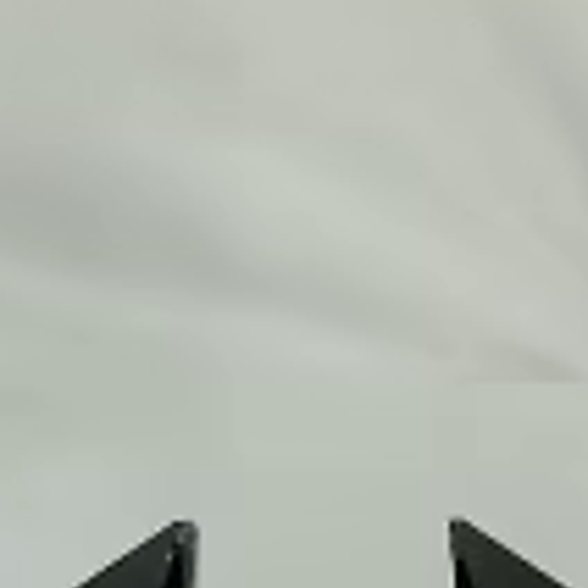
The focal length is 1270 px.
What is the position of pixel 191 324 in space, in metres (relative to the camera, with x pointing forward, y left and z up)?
(0.342, 0.028, -0.008)

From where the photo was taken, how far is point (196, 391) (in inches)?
13.58

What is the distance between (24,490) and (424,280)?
5.15 inches

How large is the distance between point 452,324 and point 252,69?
3.26 inches

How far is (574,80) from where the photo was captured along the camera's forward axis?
311 millimetres

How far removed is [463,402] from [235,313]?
64 mm

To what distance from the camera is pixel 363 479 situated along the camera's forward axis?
1.109 ft

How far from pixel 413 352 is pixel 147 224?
7.9 centimetres

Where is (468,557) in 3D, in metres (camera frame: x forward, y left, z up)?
(0.151, -0.021, -0.032)

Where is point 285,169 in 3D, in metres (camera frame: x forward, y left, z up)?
(0.330, 0.002, 0.032)

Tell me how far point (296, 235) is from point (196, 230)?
27mm

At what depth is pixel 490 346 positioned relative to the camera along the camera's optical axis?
12.80 inches

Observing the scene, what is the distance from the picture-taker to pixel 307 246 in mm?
332

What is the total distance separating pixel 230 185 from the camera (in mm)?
334

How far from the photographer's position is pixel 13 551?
0.366 metres

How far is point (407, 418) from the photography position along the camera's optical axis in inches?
13.11

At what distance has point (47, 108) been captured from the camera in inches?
13.46

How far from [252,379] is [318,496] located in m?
0.036
